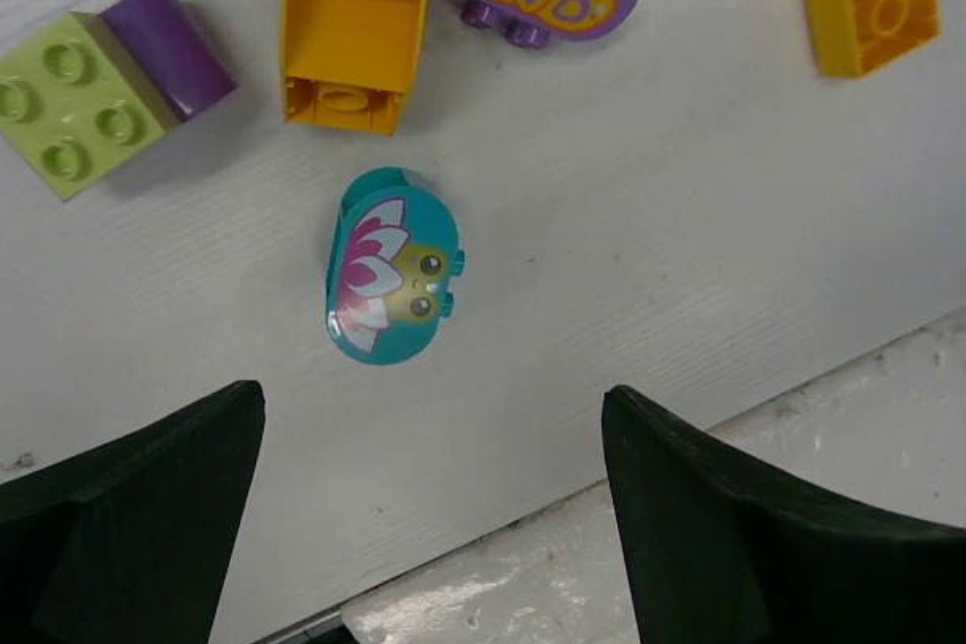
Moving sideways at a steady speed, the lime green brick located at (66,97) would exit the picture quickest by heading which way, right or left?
left

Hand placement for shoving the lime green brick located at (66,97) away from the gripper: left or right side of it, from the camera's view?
right

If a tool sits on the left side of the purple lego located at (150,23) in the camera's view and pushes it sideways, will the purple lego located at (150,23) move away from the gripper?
no

